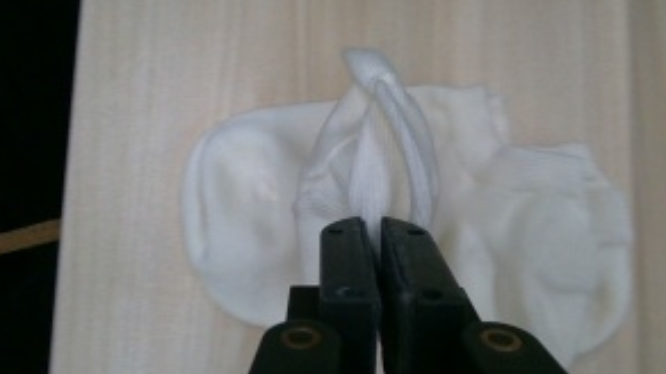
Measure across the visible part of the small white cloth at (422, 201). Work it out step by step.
Physical size: about 16.0 cm
Edges: (187, 171), (631, 228)
Size in the image = sqrt((631 - 187)^2 + (228 - 171)^2) = 448 px
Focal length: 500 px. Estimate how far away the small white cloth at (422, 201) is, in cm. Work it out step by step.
Depth = focal length * physical size / size in the image = 500 * 16.0 / 448 = 17.9 cm
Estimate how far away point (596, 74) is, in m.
0.184
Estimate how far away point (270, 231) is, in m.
0.174
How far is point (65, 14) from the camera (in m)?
0.294
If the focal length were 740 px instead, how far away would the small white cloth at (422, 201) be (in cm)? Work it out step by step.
Depth = focal length * physical size / size in the image = 740 * 16.0 / 448 = 26.4 cm
